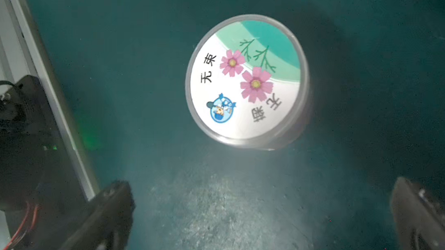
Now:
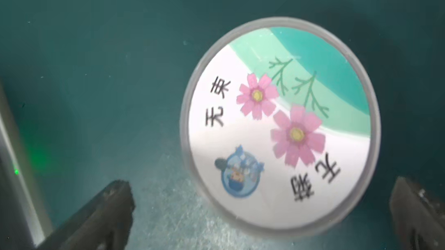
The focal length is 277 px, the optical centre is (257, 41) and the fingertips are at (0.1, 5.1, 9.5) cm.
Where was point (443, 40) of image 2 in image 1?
[384, 31]
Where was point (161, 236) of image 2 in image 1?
[178, 186]
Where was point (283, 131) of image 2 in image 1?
[247, 82]
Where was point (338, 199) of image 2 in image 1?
[280, 119]
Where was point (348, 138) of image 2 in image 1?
[287, 84]
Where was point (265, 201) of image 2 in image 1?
[236, 124]
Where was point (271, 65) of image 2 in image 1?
[241, 43]
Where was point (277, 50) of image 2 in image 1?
[244, 34]
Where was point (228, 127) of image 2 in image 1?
[214, 82]
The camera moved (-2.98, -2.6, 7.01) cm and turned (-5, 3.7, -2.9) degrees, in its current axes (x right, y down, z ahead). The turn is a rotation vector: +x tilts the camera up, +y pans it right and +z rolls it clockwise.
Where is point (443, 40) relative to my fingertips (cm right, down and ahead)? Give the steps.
Match in image 1: (384, 31)
Lens distortion: small
Corrected for the turn = (384, 31) rotated by (5, -3.7, 2.9) degrees = (365, 13)
Parallax in x = 365 - 443 = -78 px
Pixels from centre = 365 - 257 = 108 px
Depth = (focal length * move right - pixels from centre * move ahead) / parallax = (277 * (-2.98) - 108 * 7.01) / (-78) = (-825.46 - 757.08) / (-78) = -1582.54 / (-78) = 20.3 cm
Right of the camera ~ 13.5 cm
Down from the camera ~ 0.0 cm
Offset = (right, down, depth) - fingertips = (13.5, 0.0, 20.3) - (0.1, 5.1, 9.5) = (13.4, -5.1, 10.8) cm
Between the fingers? no
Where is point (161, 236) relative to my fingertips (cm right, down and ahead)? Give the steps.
Match in image 1: (178, 186)
Lens distortion: small
Corrected for the turn = (178, 186) rotated by (5, -3.7, 2.9) degrees = (155, 155)
Parallax in y = 155 - 236 = -81 px
Pixels from centre = 155 - 41 = 114 px
Depth = (focal length * move down - pixels from centre * move ahead) / parallax = (277 * (-2.6) - 114 * 7.01) / (-81) = (-720.2 - 799.14) / (-81) = -1519.34 / (-81) = 18.8 cm
Right of the camera ~ -6.6 cm
Down from the camera ~ 12.4 cm
Offset = (right, down, depth) - fingertips = (-6.6, 12.4, 18.8) - (0.1, 5.1, 9.5) = (-6.7, 7.3, 9.3) cm
Between the fingers? no
